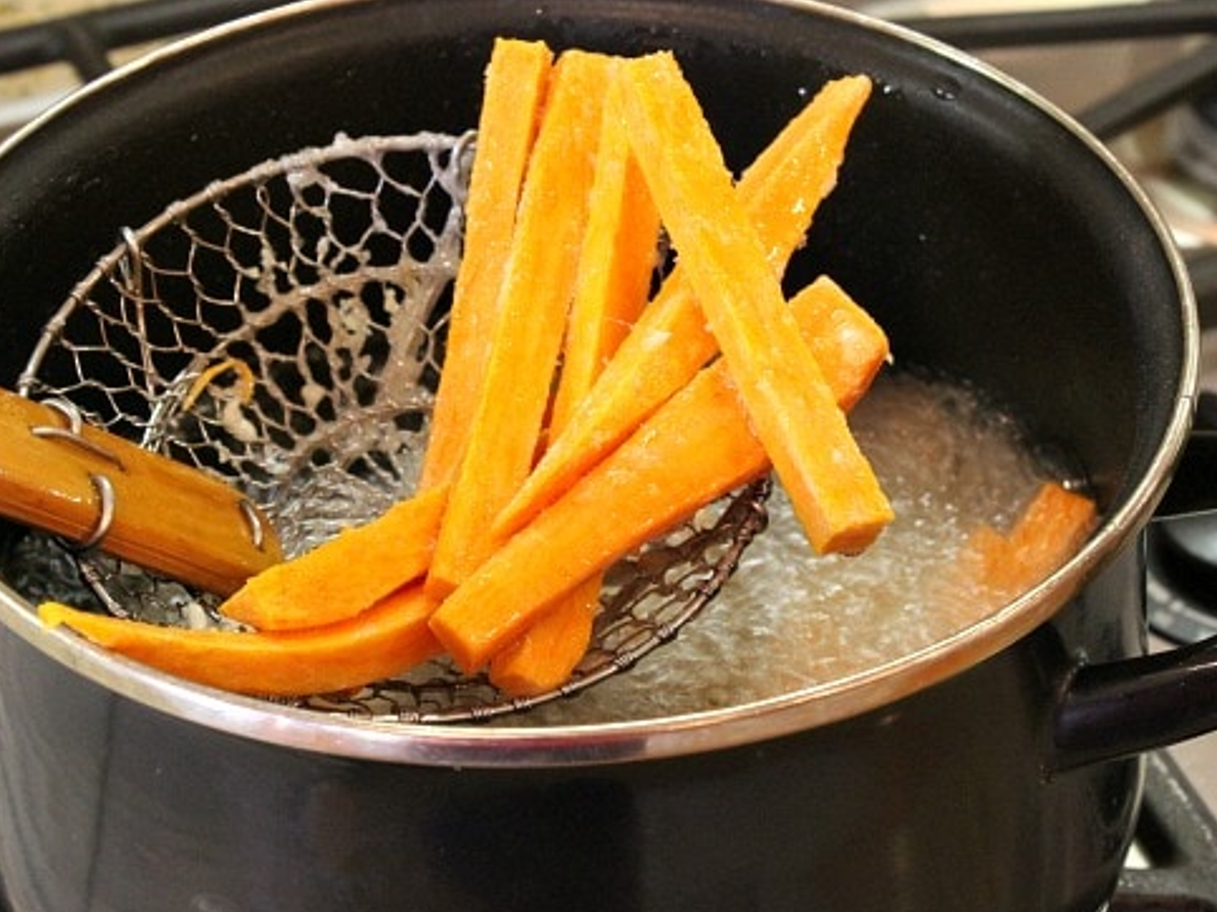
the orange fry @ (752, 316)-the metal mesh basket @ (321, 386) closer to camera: orange fry
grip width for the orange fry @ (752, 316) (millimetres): 14
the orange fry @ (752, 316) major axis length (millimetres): 101
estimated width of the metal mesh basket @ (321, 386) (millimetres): 152
